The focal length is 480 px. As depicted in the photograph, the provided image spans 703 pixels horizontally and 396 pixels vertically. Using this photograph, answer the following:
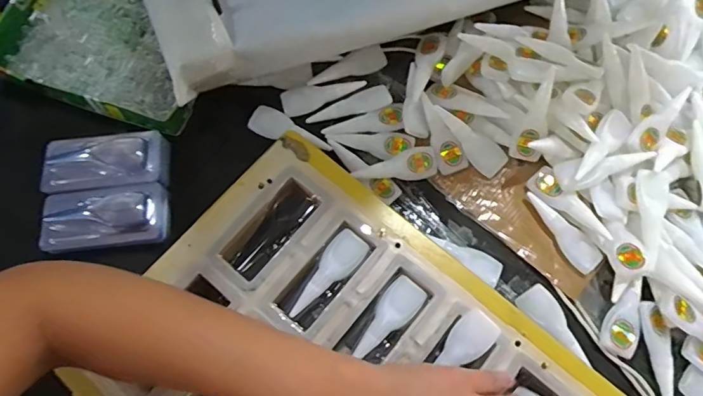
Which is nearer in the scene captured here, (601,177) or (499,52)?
(601,177)

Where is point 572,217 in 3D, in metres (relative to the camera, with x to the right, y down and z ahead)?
(0.203, 0.018, 0.440)

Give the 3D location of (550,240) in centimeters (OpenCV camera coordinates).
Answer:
(18.5, 4.0, 44.7)

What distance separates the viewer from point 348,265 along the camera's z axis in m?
0.413

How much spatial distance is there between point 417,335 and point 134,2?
0.460m

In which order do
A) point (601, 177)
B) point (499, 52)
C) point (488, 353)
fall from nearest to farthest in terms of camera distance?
1. point (488, 353)
2. point (601, 177)
3. point (499, 52)

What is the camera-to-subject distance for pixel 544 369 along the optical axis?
384mm

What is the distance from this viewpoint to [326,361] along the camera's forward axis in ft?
1.019

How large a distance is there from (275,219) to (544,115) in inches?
10.37

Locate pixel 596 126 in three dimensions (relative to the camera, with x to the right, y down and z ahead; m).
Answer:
(0.228, -0.066, 0.447)

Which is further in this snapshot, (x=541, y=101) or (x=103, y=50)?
(x=103, y=50)

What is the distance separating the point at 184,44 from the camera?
1.383 ft

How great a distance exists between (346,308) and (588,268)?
22.1 cm

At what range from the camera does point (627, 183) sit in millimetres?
436

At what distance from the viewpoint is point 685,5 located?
0.483 m

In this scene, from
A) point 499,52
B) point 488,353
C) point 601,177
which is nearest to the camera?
point 488,353

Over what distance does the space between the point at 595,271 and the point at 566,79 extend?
0.596ft

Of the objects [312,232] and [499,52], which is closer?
[312,232]

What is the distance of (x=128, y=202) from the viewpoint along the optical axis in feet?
1.421

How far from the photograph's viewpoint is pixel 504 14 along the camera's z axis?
0.524 meters

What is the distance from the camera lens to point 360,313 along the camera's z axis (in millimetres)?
395

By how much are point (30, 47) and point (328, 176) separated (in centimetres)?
35.2

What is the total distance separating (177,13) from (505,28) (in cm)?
31.1
